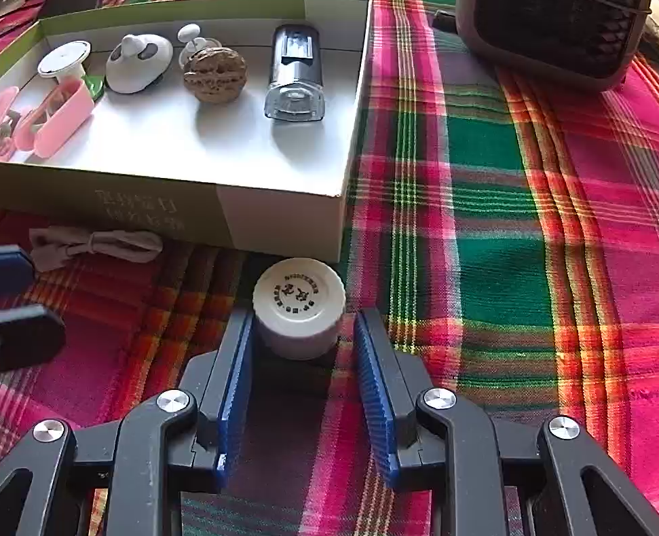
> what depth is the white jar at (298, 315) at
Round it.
I'd say 12 cm.
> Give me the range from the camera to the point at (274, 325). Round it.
11 cm or so.
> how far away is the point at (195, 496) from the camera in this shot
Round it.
It's 10 cm away.
